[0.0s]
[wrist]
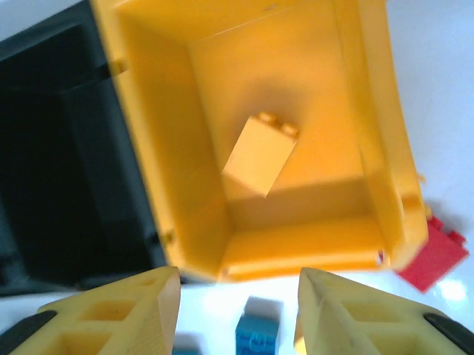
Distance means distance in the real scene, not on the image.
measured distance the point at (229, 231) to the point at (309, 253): 6.4 cm
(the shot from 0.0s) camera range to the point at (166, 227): 15.1 cm
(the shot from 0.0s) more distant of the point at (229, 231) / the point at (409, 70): the point at (229, 231)
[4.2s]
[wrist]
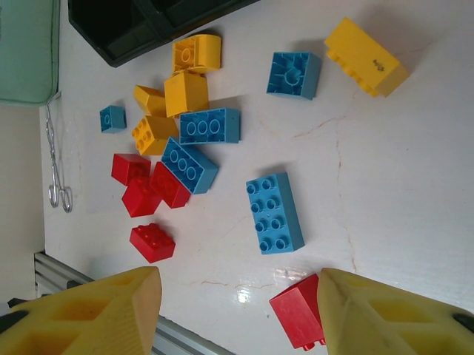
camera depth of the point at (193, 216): 32.6 cm
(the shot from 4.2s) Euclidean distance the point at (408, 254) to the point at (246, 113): 17.3 cm
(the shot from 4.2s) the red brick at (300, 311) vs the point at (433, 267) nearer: the point at (433, 267)
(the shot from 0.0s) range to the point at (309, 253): 17.3 cm
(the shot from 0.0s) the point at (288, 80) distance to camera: 19.1 cm
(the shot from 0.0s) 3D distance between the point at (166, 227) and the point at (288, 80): 12.2 cm
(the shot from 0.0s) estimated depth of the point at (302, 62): 18.6 cm
